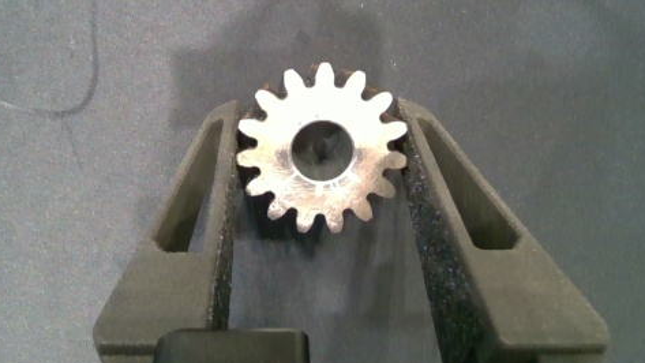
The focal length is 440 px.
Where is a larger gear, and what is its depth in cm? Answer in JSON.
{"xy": [325, 111], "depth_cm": 10.8}
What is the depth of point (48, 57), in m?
0.129
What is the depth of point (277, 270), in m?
0.140
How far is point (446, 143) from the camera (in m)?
0.100
